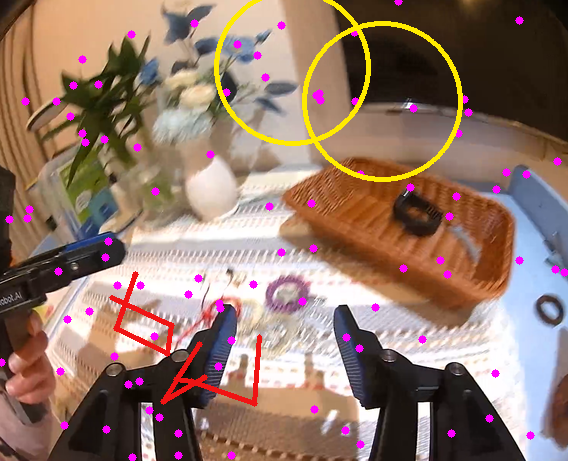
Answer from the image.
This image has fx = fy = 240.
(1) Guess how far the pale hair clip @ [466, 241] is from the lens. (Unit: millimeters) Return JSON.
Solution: {"estimate_mm": 232}
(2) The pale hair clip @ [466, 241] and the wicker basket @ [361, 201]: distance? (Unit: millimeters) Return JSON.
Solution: {"estimate_mm": 179}
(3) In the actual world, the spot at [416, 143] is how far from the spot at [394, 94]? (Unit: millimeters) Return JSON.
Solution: {"estimate_mm": 165}
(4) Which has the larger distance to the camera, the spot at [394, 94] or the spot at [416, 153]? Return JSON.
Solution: {"estimate": "spot at [416, 153]"}
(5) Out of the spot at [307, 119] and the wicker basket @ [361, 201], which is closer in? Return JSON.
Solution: {"estimate": "wicker basket @ [361, 201]"}
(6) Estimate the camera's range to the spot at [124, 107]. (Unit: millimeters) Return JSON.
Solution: {"estimate_mm": 324}
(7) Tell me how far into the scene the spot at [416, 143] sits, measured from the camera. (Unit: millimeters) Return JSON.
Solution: {"estimate_mm": 390}
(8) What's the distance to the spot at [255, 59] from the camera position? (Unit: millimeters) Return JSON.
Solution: {"estimate_mm": 356}
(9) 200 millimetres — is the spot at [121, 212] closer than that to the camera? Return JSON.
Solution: {"estimate": false}
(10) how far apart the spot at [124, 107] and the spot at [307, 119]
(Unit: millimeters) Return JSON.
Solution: {"estimate_mm": 357}
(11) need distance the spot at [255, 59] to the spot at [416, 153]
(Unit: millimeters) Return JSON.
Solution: {"estimate_mm": 359}
